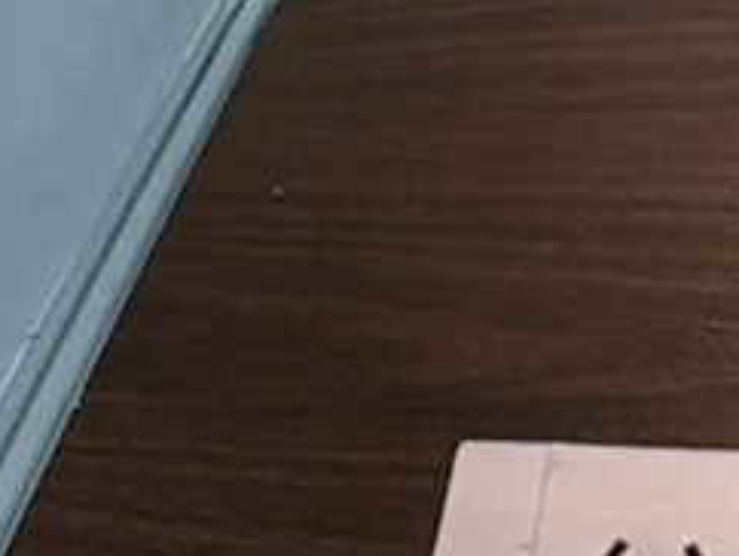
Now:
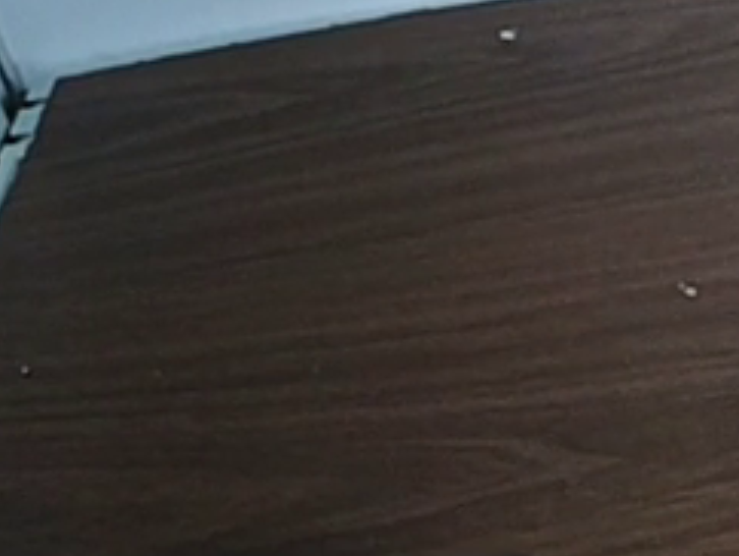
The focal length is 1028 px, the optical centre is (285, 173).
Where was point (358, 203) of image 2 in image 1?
[632, 67]
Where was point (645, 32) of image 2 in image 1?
out of view
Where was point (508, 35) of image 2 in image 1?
out of view
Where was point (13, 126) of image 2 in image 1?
out of view
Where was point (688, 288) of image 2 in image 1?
out of view
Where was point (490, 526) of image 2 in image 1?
out of view
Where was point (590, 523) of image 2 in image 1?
out of view
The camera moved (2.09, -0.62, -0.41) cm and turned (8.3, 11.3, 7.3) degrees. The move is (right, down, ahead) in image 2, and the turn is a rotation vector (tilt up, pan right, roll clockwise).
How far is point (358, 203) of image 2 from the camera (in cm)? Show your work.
Same point in image 1: (632, 67)
Lens distortion: too large to triangulate
Estimated depth ≈ 34.2 cm
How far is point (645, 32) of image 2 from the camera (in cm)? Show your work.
Same point in image 1: out of view, so can't triangulate
Estimated depth ≈ 38.3 cm
